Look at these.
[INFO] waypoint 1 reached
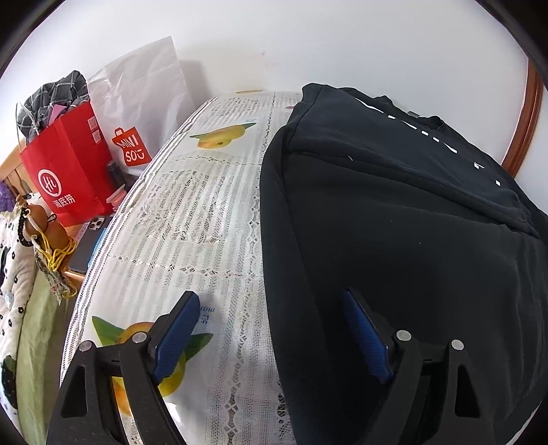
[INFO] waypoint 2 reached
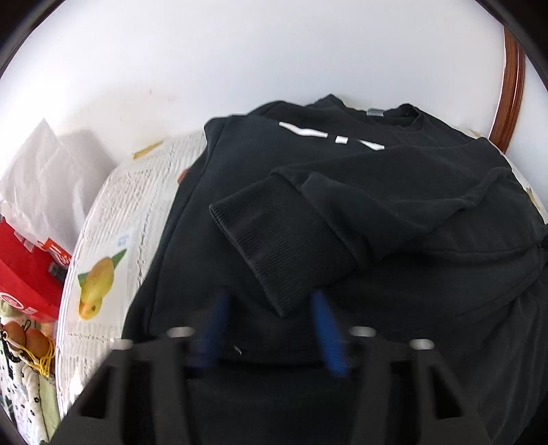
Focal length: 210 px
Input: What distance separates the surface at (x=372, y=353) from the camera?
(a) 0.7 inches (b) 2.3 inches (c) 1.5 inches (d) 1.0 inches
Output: (b)
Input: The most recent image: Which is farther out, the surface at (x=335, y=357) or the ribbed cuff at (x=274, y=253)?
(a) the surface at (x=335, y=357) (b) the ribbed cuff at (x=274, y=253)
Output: (b)
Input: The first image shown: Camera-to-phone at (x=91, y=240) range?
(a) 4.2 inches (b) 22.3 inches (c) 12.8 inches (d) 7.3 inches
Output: (c)
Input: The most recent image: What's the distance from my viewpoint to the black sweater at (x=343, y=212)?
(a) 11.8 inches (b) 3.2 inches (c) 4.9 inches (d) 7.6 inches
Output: (c)
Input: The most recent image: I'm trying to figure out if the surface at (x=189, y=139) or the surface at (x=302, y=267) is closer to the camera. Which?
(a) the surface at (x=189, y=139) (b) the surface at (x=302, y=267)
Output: (b)
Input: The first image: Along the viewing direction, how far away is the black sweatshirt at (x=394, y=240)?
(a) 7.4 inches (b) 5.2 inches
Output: (b)
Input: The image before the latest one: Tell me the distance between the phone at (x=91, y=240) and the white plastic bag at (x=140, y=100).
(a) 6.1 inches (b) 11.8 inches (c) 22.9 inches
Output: (b)
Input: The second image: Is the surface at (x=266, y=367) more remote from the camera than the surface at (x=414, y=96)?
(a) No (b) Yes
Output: (a)
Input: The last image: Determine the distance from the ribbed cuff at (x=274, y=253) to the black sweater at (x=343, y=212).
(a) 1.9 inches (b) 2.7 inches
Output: (a)
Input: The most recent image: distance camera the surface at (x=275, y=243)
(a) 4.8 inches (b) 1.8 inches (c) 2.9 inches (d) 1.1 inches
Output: (a)
